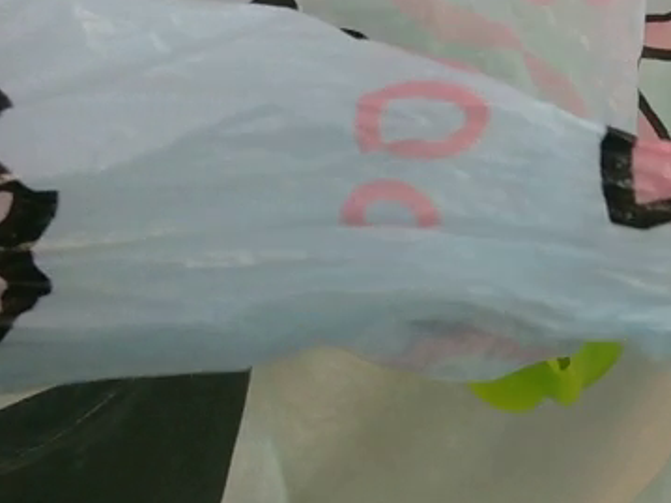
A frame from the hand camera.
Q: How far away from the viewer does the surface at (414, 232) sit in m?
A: Around 0.089 metres
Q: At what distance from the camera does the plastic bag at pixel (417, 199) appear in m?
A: Around 0.088 metres
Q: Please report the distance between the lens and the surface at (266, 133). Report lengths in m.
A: Around 0.087 metres
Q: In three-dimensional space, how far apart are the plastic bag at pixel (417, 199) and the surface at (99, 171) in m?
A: Around 0.032 metres
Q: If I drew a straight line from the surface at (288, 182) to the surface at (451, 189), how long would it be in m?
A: Around 0.017 metres
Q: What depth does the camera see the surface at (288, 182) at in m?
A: Around 0.088 metres
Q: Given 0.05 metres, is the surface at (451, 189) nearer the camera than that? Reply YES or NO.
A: NO
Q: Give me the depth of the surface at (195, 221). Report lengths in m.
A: Around 0.088 metres
